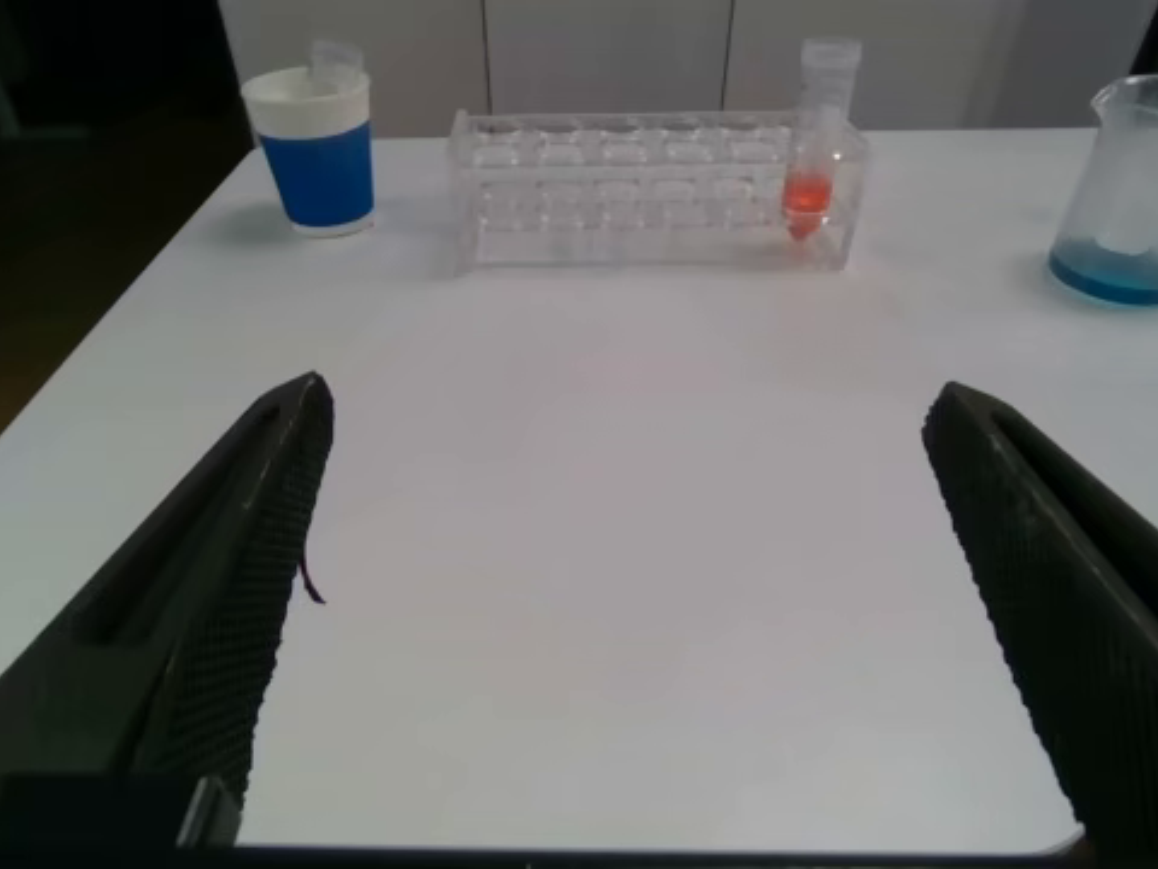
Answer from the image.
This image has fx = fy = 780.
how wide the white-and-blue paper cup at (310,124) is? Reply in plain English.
6.4 cm or so.
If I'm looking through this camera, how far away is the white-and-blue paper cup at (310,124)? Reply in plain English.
About 46.6 cm.
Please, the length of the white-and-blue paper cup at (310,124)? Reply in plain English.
10.8 cm, roughly.
